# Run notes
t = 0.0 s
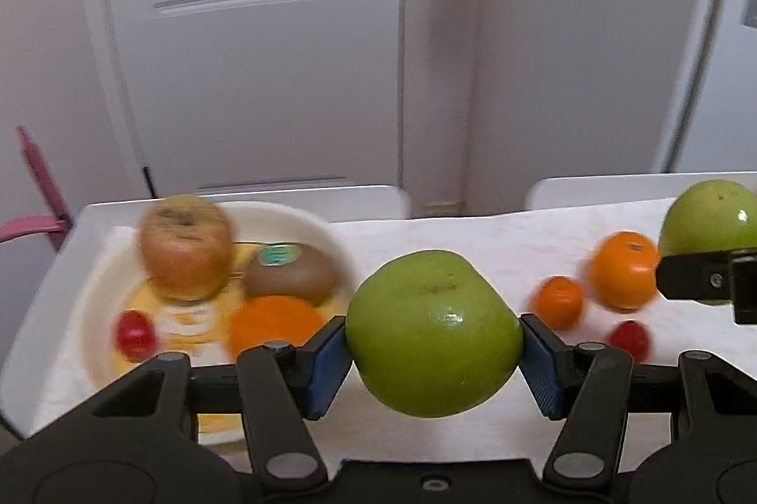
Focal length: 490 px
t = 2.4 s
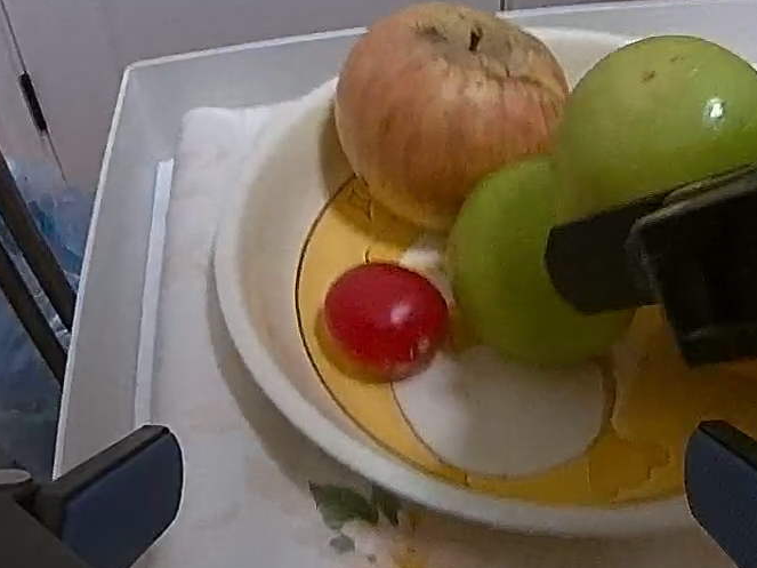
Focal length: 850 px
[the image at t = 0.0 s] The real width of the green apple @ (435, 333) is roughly 4.5 cm.
